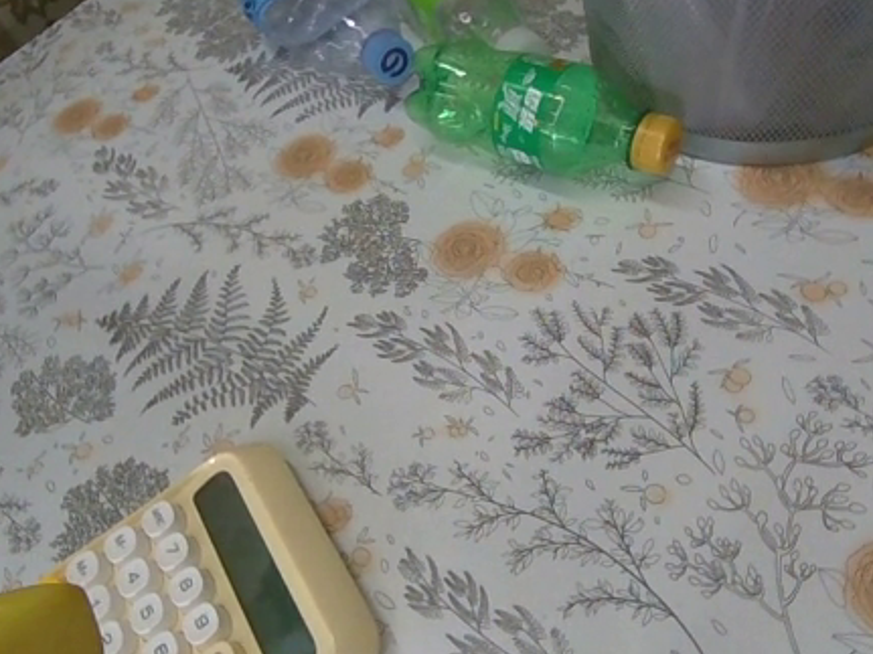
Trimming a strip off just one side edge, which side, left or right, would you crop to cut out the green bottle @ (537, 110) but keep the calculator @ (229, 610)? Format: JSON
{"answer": "right"}
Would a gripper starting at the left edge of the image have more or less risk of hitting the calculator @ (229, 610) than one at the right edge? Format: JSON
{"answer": "more"}
